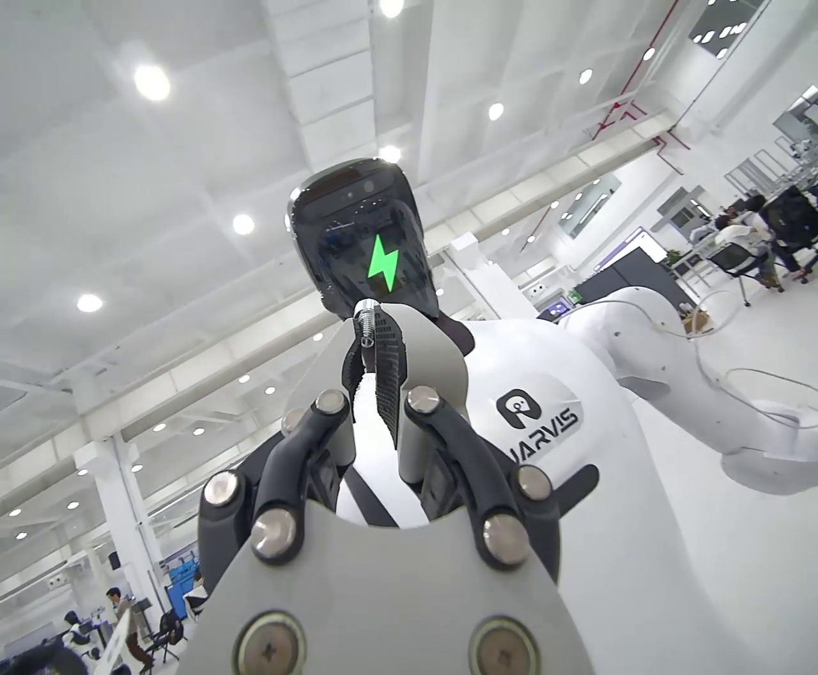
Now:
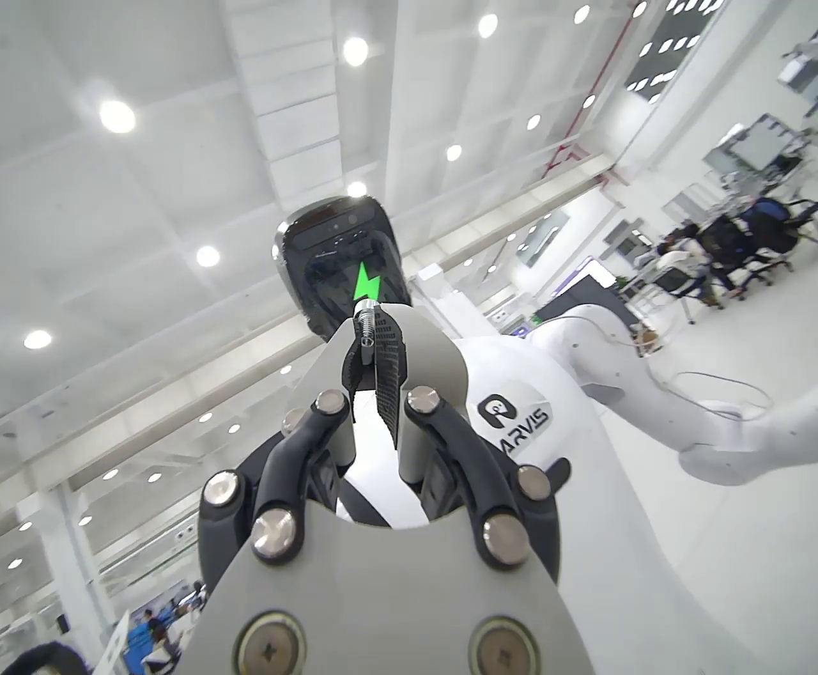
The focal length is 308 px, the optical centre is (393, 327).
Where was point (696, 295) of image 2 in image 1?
[755, 275]
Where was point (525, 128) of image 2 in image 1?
[577, 82]
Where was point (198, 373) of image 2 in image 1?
[237, 337]
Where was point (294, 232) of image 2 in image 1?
[305, 201]
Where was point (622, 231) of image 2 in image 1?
[678, 200]
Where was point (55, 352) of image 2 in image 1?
[105, 315]
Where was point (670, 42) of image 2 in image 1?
out of view
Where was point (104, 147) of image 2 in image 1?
[141, 115]
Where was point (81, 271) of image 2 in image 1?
[126, 238]
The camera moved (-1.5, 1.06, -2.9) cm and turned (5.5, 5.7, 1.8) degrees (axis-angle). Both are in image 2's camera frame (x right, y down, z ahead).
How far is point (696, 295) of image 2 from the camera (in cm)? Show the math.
In image 1: (755, 275)
Lens distortion: too large to triangulate
Estimated depth ≈ 310.1 cm
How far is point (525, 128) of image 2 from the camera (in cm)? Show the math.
In image 1: (577, 82)
Lens distortion: too large to triangulate
Estimated depth ≈ 506.5 cm
